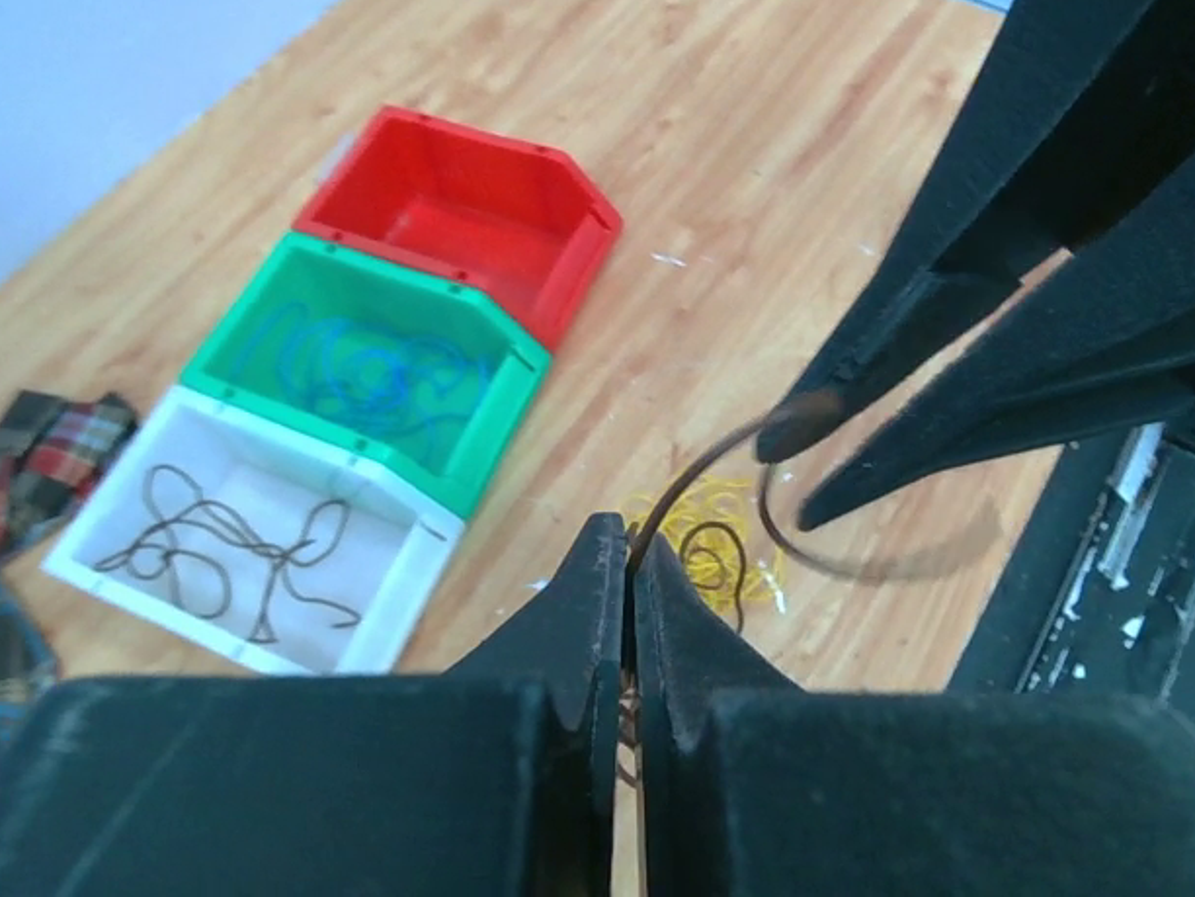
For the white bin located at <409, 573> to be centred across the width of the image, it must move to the right.
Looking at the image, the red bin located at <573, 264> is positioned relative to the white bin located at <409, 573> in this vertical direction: up.
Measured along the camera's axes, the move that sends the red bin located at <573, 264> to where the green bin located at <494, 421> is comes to 4.4 cm left, 10.4 cm down and 4.7 cm back.
